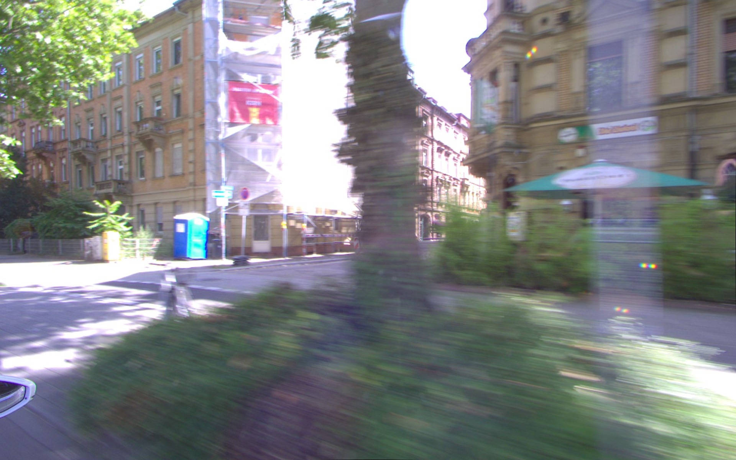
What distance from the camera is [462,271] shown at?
9017 millimetres

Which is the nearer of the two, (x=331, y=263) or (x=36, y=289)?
(x=36, y=289)

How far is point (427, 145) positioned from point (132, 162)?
30.7 m

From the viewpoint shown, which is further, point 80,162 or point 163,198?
point 80,162

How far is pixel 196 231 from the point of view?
1880 cm

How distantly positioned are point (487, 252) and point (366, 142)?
20.3ft

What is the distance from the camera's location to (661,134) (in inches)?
456

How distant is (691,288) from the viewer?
6.68 m

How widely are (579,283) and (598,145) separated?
694cm

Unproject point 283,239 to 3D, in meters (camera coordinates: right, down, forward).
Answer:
(-4.52, 0.10, 20.09)

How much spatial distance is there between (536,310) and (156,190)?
87.9 ft

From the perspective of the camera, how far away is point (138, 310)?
7203 millimetres

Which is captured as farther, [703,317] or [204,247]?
[204,247]

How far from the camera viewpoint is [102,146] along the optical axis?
3026 centimetres

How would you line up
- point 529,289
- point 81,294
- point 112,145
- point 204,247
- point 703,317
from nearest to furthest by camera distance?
point 703,317 → point 529,289 → point 81,294 → point 204,247 → point 112,145

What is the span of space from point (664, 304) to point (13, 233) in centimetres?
3445

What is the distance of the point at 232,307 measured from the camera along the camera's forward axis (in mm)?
7516

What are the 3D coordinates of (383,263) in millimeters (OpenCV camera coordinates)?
(126, 210, 3042)

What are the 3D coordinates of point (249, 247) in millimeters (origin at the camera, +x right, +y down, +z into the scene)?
(-7041, 571, 22312)

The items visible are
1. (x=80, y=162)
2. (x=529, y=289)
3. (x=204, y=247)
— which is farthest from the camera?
(x=80, y=162)

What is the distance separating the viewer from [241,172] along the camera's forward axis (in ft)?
68.7

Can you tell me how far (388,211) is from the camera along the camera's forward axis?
3.07 meters

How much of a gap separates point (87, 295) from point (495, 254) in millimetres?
9581
